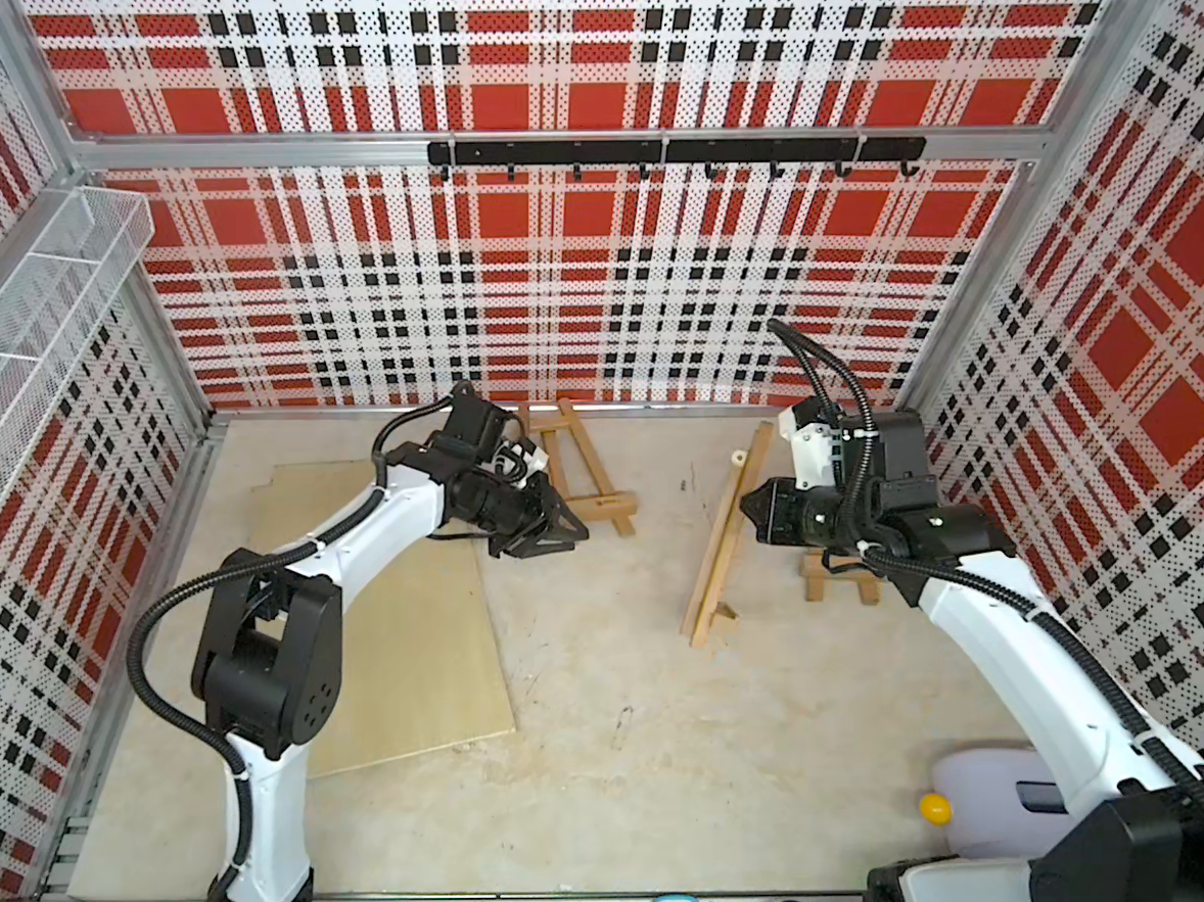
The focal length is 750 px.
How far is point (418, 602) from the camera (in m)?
0.989
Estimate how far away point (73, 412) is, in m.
0.944
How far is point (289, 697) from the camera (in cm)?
52.9
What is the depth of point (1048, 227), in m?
0.949
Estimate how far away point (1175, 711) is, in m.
0.770
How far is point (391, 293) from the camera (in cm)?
111.1
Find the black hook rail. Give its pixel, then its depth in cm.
(509, 150), 89.8 cm
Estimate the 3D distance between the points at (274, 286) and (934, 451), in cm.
106.4
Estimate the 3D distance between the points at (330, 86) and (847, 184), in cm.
66.0
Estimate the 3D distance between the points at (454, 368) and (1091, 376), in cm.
86.2
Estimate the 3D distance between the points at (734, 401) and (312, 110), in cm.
78.1
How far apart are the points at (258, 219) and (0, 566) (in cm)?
53.1
